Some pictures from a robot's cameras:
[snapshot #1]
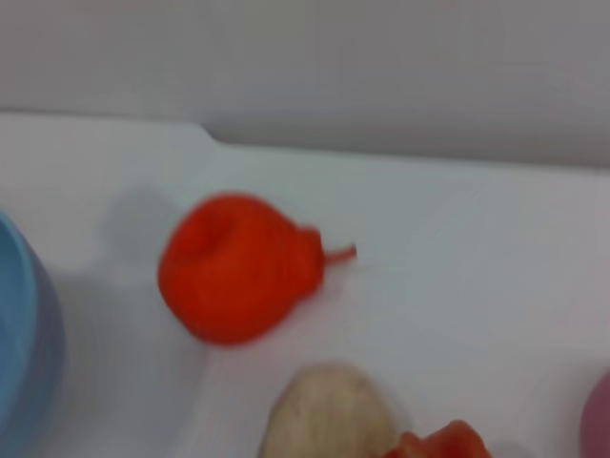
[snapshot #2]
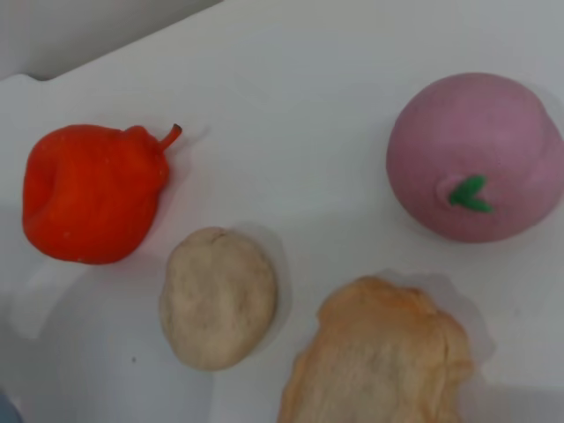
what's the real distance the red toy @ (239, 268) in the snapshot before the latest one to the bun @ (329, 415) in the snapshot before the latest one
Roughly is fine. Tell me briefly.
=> I'd say 0.09 metres.
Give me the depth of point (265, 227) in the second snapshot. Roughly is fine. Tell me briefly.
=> Roughly 0.28 metres.
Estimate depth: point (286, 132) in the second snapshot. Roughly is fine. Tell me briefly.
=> 0.29 metres or so.
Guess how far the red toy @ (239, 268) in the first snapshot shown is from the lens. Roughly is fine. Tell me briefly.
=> It's about 0.29 metres away.
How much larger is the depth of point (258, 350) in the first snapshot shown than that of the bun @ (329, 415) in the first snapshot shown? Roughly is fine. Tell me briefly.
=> 0.08 metres, approximately.
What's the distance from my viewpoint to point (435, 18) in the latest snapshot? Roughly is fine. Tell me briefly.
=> 0.26 metres from the camera.
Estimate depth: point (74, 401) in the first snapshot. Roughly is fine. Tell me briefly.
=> The camera is 0.33 metres from point (74, 401) in the first snapshot.
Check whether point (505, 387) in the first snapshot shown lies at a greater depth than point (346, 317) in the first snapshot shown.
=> no
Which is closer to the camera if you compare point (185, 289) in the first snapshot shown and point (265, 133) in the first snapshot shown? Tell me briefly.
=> Point (185, 289) in the first snapshot shown is closer.
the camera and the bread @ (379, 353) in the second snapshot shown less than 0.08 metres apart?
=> no
